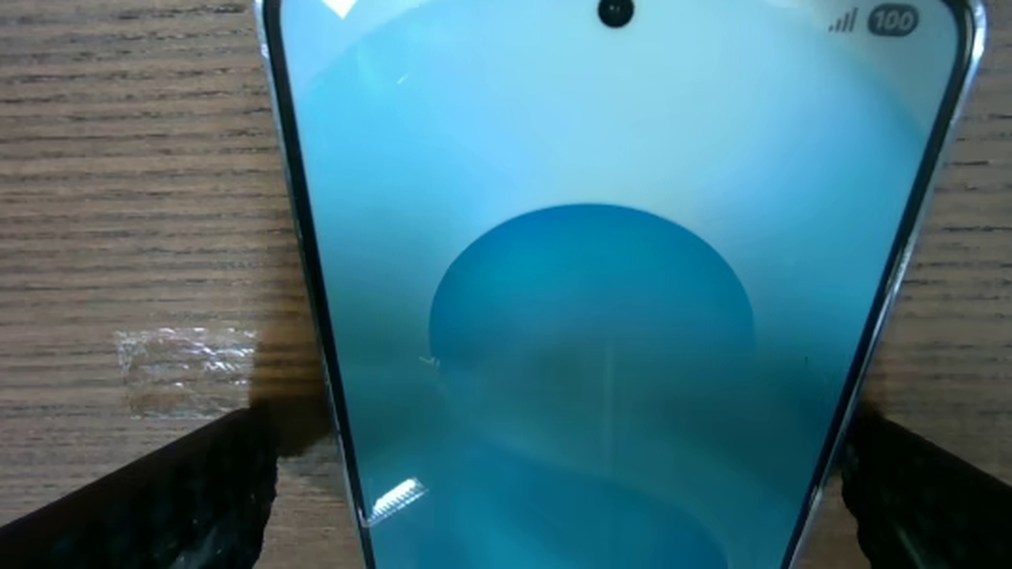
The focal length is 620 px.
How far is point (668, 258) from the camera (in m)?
0.075
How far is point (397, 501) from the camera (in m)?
0.095
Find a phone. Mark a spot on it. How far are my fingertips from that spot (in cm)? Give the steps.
Where the fingertips would meet: pixel (565, 447), depth: about 9.5 cm
Phone: pixel (614, 133), depth: about 6.8 cm
Ahead = object depth - fingertip depth = 6.8 - 9.5 = -2.7 cm
Right of the fingertips: about 0.6 cm
Down from the fingertips: about -4.4 cm
Distance = sqrt(ahead^2 + right^2 + down^2) = sqrt((-2.7)^2 + 0.6^2 + (-4.4)^2) = 5.2 cm
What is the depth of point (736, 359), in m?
0.082
